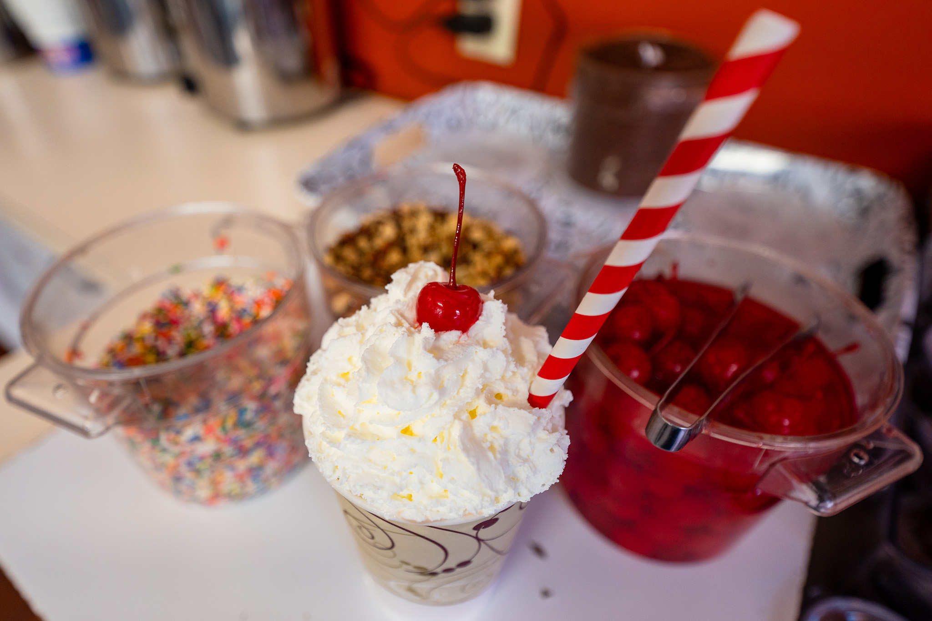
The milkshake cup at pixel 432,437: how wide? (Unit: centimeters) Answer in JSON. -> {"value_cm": 8.9}
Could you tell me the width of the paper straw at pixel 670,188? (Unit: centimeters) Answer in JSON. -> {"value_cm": 1.0}
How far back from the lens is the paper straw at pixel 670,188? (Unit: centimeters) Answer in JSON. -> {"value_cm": 18.0}
